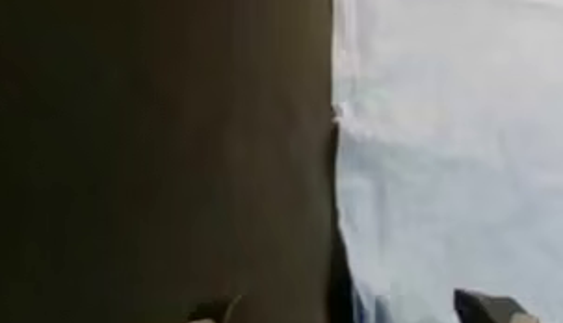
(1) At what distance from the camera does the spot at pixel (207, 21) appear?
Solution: roughly 40cm
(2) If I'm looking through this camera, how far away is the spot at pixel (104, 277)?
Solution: roughly 25cm
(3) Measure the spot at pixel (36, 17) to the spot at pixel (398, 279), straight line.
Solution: roughly 26cm
